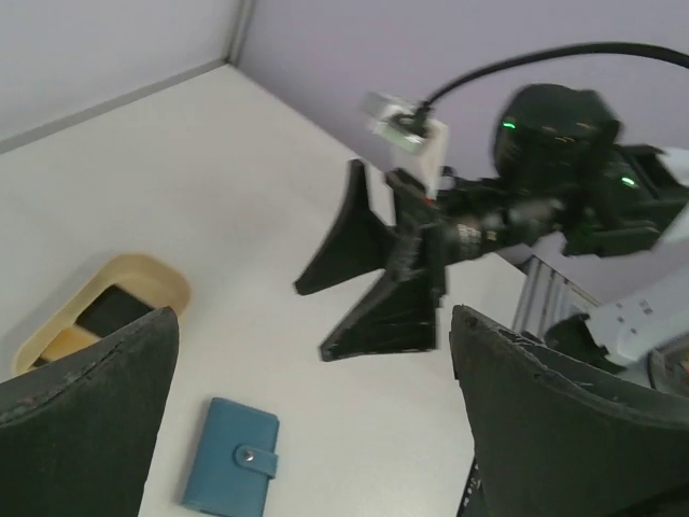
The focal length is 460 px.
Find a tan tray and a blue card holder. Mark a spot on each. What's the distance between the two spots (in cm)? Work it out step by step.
Tan tray: pixel (132, 271), depth: about 53.4 cm
Blue card holder: pixel (234, 467), depth: about 44.4 cm
Offset across the image: about 22.9 cm
Depth offset = 53.4 - 44.4 = 9.0 cm
Straight-line distance = sqrt(offset across the image^2 + depth offset^2) = sqrt(22.9^2 + 9.0^2) = 24.6 cm
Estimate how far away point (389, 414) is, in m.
0.565
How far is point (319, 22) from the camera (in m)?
0.838
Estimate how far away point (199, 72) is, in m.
0.863
